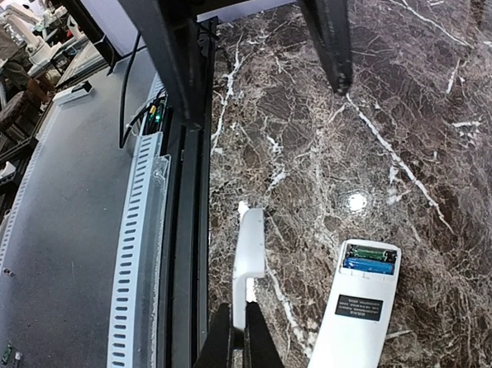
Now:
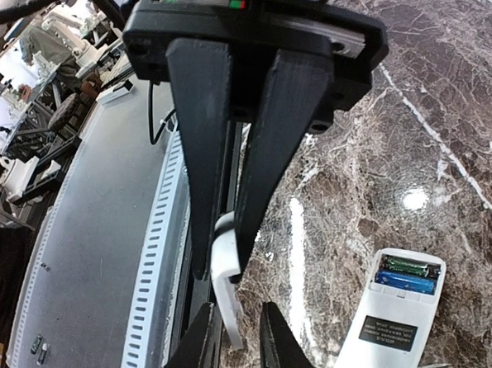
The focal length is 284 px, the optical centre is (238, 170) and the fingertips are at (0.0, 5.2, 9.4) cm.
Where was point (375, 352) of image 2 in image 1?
[349, 324]
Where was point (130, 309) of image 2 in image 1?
[110, 309]
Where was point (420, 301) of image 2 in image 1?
[382, 280]
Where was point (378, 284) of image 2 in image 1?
[346, 268]
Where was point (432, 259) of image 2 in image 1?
[389, 246]
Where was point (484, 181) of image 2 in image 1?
[429, 183]
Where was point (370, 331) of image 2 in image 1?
[344, 307]
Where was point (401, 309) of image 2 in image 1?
[368, 287]
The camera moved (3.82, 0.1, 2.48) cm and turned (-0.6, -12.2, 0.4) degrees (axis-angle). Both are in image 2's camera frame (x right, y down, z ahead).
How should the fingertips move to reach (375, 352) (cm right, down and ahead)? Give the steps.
Match in image 1: (349, 324)
Lens distortion: too large to triangulate
Depth ≈ 14.1 cm
Right of the camera ≈ 8.7 cm
Down from the camera ≈ 11.7 cm
Offset = (right, down, depth) − fingertips = (8.7, 11.7, 14.1) − (0.0, 5.2, 9.4) = (8.7, 6.5, 4.7) cm
Between the fingers? no
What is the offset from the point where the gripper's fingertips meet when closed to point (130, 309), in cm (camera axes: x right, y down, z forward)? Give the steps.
Match in image 1: (110, 309)
Lens distortion: too large to triangulate
Depth ≈ 28.3 cm
Right of the camera ≈ -12.4 cm
Down from the camera ≈ 15.9 cm
Offset = (right, down, depth) − fingertips = (-12.4, 15.9, 28.3) − (0.0, 5.2, 9.4) = (-12.4, 10.7, 18.9) cm
Between the fingers? no
